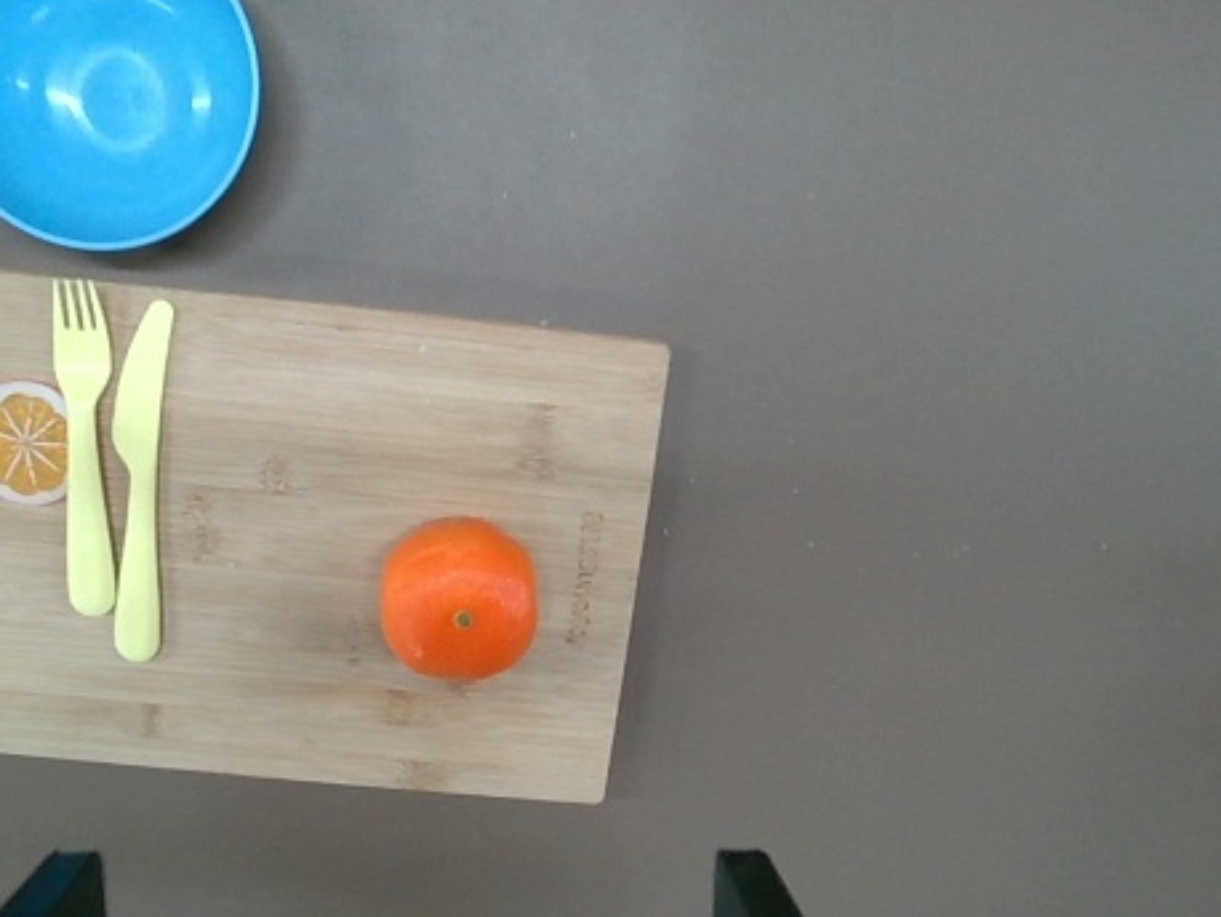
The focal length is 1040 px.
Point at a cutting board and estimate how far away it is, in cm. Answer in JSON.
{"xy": [323, 430], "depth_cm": 48.6}
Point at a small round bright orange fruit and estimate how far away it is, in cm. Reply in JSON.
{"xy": [459, 611], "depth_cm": 44.6}
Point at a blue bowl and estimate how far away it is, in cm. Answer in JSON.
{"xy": [86, 43], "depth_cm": 44.4}
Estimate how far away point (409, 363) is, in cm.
48.1
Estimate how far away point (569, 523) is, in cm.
50.1
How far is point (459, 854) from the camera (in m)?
0.550
